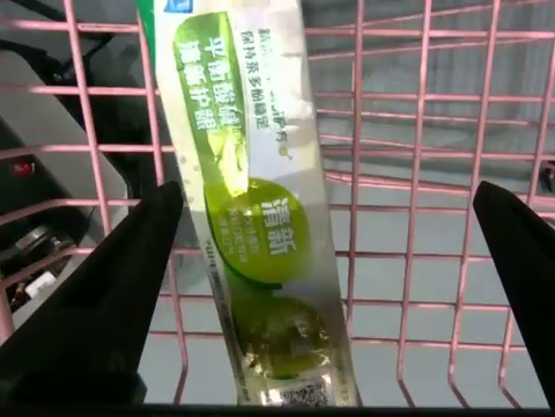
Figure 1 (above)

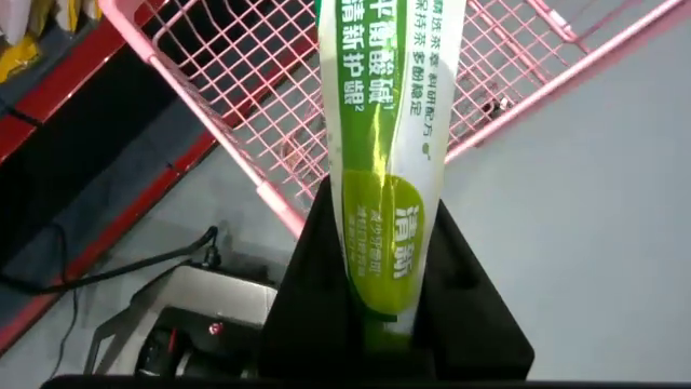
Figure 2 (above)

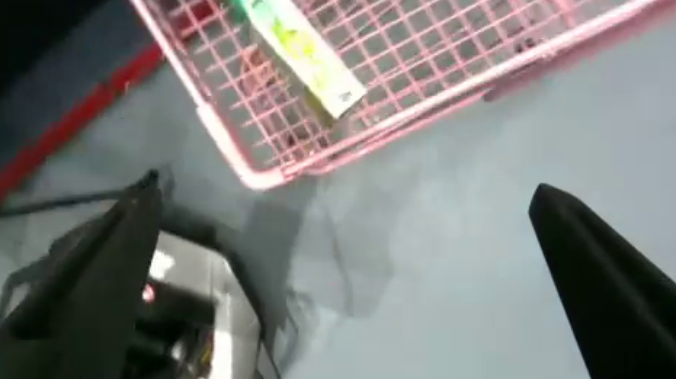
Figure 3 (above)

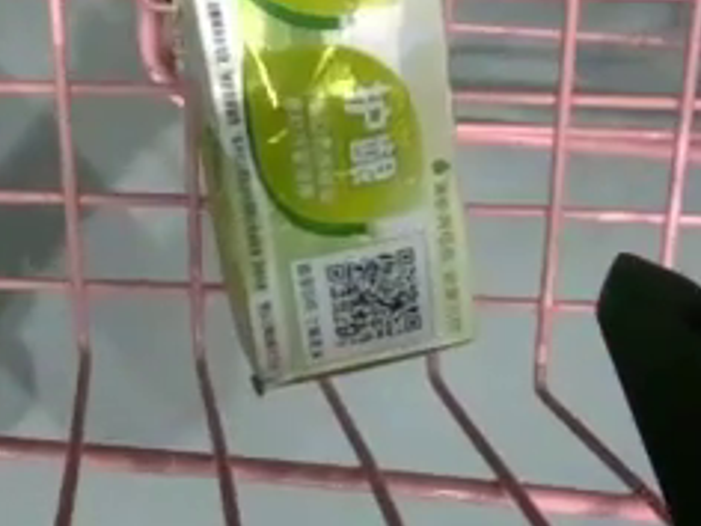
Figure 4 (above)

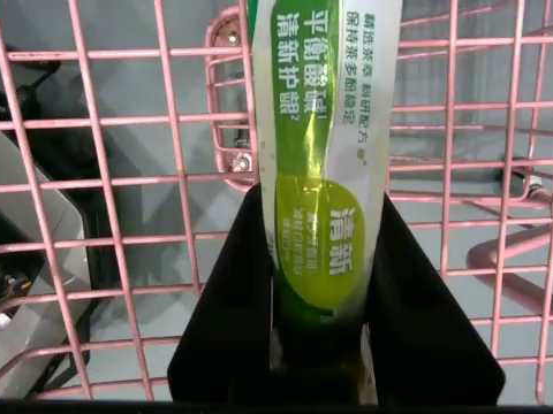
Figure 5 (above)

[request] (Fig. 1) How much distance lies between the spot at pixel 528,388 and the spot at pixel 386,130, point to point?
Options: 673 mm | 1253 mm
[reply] 673 mm
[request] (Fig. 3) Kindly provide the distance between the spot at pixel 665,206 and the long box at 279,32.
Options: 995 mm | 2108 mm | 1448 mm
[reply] 995 mm
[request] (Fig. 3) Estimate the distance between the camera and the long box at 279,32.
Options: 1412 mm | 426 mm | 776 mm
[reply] 426 mm
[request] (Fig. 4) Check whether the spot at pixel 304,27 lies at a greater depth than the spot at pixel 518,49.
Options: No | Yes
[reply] No
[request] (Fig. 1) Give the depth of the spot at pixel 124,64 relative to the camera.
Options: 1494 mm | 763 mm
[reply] 763 mm
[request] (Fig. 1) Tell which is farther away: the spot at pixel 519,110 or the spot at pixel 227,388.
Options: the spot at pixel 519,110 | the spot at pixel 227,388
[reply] the spot at pixel 227,388
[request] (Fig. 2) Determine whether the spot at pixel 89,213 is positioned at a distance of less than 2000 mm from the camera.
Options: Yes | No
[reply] Yes
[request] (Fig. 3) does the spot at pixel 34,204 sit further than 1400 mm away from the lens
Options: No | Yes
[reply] No
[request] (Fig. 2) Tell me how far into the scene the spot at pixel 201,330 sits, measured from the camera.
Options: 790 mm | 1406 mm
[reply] 790 mm
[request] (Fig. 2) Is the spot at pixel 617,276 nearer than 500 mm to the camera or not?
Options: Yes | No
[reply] No
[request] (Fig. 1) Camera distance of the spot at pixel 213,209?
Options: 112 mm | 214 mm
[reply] 112 mm
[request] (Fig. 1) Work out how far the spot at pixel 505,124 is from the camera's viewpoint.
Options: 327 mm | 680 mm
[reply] 680 mm
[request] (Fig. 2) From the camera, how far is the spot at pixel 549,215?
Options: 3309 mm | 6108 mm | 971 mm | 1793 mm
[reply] 971 mm
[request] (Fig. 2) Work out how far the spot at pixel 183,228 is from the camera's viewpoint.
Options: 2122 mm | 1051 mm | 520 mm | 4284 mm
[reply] 1051 mm
